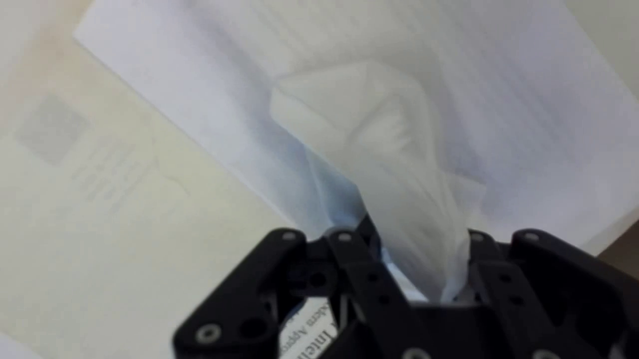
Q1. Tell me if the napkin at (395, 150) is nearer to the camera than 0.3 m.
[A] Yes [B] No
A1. [A]

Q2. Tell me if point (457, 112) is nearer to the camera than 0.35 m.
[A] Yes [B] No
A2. [A]

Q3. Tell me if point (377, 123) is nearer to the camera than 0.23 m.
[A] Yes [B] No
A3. [A]

